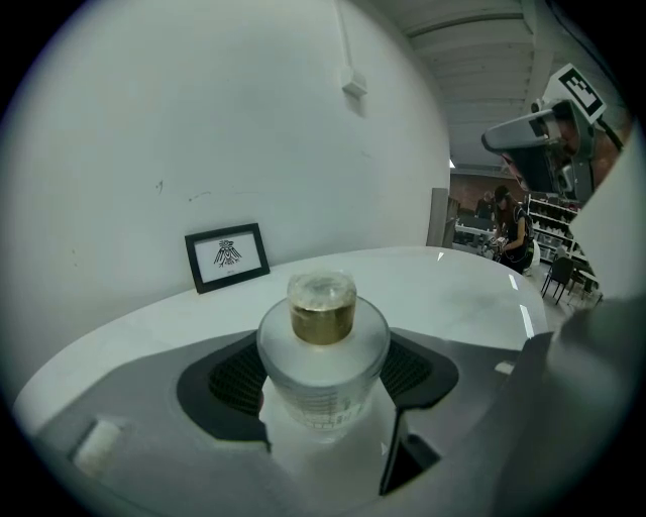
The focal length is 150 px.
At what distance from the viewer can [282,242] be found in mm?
375

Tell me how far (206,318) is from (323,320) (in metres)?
0.225

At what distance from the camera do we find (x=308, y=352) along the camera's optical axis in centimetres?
7.7

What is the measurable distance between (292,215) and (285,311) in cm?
31.4

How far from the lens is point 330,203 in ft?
1.441

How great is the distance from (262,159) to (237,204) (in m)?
0.117

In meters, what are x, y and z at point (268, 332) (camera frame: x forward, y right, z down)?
(0.089, -0.035, 0.048)

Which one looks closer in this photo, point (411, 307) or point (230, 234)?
point (411, 307)

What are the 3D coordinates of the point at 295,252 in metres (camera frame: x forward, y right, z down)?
(0.404, -0.076, -0.011)

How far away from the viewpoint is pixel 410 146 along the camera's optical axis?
0.675 m

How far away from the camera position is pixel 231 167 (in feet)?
0.849

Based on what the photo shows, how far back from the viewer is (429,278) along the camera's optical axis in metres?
0.291

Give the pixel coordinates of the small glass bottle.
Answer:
(324, 353)

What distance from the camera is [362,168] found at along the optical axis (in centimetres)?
48.6

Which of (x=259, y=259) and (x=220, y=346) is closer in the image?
(x=220, y=346)

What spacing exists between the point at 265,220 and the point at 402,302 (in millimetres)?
324

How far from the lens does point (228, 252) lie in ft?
0.921

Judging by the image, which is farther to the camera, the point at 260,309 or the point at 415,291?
the point at 415,291
